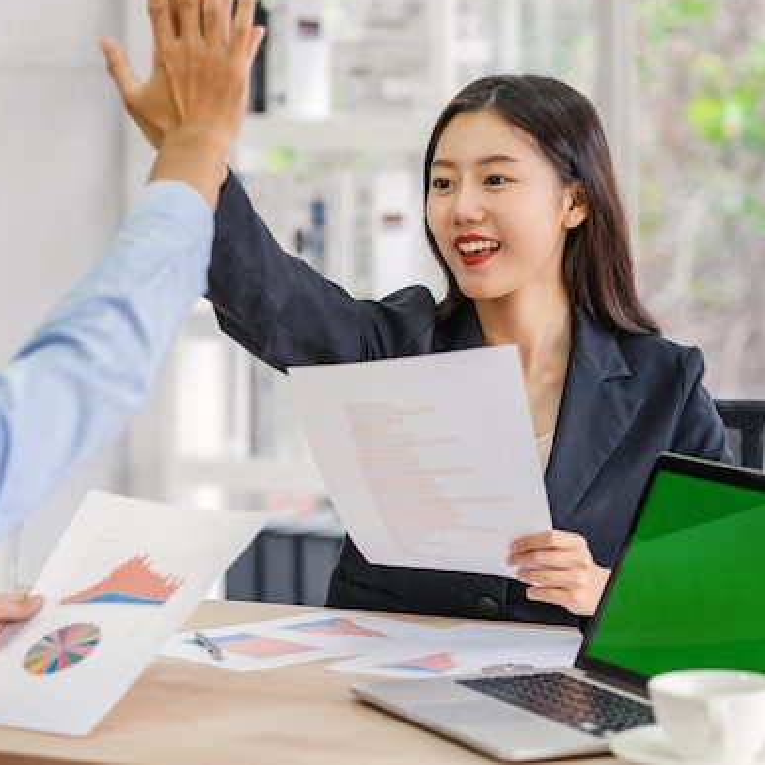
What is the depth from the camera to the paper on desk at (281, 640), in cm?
285.4
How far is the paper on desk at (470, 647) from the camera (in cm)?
278.2
